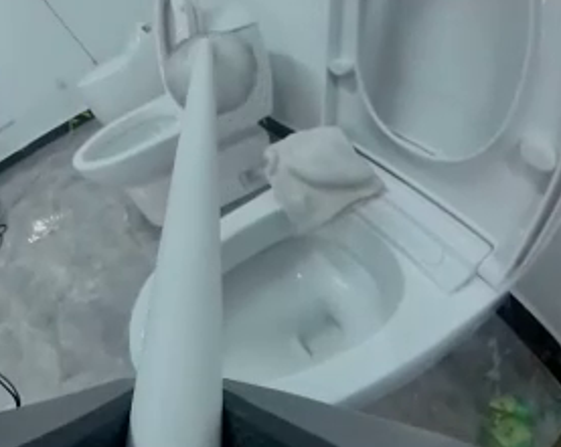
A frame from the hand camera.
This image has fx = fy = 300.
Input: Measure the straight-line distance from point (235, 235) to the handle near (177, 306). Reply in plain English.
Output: I'd say 0.434 m.
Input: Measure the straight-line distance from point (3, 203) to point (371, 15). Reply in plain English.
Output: I'd say 2.283 m.
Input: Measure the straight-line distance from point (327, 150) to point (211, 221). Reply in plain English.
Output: I'd say 0.436 m.
